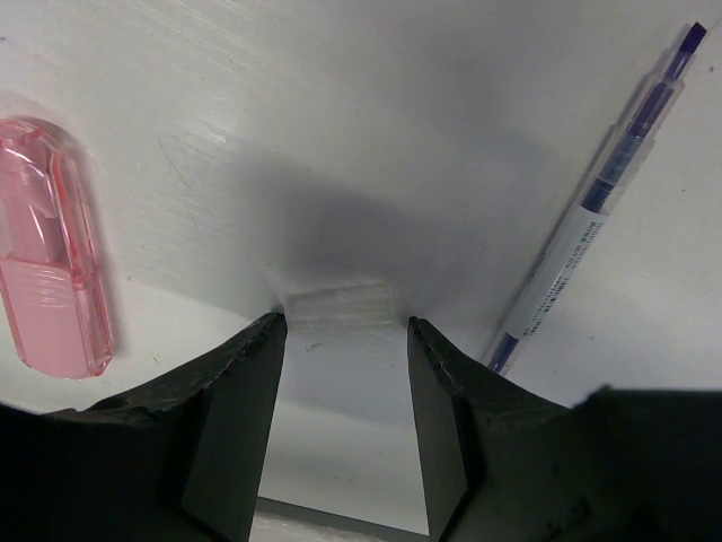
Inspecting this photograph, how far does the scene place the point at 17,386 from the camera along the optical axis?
0.555 ft

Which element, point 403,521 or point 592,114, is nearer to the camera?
point 592,114

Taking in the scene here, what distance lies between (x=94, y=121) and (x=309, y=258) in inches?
2.61

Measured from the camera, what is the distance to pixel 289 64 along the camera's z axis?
0.339 feet

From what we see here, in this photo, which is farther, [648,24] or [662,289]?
[662,289]

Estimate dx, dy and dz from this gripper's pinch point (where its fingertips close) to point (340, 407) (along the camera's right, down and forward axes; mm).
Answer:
(-2, 37, 30)

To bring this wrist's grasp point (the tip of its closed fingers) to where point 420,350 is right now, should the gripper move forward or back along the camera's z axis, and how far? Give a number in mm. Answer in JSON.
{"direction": "back", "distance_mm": 34}

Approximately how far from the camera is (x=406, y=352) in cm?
16.1

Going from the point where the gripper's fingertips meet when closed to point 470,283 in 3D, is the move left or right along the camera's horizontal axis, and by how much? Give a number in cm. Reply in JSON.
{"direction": "right", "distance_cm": 4.1}

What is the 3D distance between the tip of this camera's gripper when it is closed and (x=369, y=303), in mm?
12

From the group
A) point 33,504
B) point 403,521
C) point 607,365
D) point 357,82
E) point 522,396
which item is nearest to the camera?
point 33,504

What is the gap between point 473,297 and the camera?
14.6 cm

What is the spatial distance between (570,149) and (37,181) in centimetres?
13.8

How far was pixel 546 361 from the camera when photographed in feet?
0.542

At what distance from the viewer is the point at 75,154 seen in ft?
0.377

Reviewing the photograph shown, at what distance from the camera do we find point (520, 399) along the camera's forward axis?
7.8 centimetres

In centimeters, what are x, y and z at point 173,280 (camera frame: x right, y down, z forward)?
(-6.0, 0.2, 14.0)

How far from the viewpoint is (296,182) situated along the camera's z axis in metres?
0.121

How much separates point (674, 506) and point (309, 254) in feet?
0.374

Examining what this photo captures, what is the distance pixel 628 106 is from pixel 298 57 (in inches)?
3.24

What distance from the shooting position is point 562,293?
0.146 m

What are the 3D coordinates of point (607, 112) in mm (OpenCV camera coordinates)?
(62, -41, 111)

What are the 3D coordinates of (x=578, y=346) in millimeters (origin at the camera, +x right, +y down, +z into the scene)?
(79, 26, 160)

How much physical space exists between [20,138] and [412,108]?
0.311 feet

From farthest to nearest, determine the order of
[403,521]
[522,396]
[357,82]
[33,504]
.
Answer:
[403,521]
[357,82]
[522,396]
[33,504]

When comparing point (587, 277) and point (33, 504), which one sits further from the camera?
point (587, 277)

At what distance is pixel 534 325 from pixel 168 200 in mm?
119
